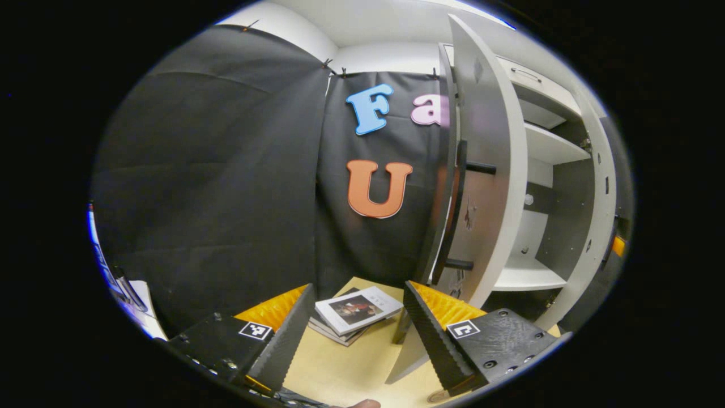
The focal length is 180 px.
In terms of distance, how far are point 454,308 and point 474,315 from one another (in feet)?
0.054

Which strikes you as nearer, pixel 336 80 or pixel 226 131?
pixel 226 131

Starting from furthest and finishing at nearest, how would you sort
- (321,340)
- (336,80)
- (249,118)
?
1. (336,80)
2. (249,118)
3. (321,340)

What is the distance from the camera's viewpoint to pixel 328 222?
0.945 m

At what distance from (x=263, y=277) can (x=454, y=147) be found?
88.0cm

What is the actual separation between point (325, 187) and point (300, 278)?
55.3cm

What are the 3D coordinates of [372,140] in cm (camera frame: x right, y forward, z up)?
(5.1, 83.3, 37.2)

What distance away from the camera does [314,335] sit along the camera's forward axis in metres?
0.437

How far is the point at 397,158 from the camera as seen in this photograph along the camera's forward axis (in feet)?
2.664

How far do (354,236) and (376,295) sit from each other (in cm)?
38.7

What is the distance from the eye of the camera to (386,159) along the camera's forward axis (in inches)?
32.59

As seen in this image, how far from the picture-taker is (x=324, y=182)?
2.937 feet

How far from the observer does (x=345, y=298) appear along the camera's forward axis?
1.780 feet

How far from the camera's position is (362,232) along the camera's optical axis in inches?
35.00

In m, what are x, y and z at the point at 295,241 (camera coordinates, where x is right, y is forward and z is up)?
(-0.313, 0.795, -0.182)

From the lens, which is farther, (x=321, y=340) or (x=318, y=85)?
(x=318, y=85)

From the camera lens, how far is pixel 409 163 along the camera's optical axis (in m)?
0.798

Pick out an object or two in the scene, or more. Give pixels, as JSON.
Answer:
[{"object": "small round disc", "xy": [436, 396]}, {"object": "wooden table", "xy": [340, 374]}]
